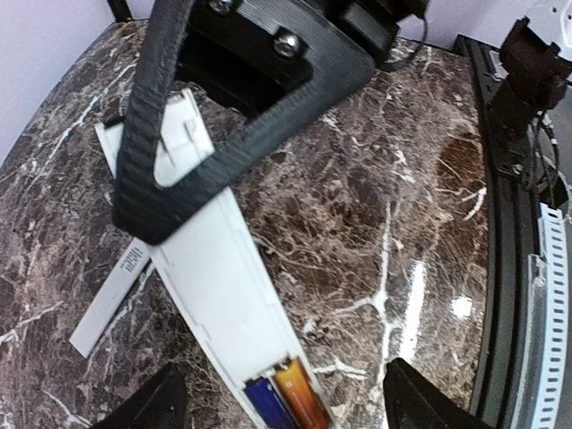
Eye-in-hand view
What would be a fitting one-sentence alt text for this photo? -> A black robot gripper reaches over a white remote control with its battery compartment open on a brown marbled tabletop.
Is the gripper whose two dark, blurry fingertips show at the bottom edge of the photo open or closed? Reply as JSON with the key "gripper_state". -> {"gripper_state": "open"}
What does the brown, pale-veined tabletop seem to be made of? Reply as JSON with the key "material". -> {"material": "marble or marble-look stone"}
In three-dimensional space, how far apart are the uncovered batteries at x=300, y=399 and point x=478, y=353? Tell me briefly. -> It's about 229 millimetres.
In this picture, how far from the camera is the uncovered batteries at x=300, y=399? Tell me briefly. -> The depth is 100 millimetres.
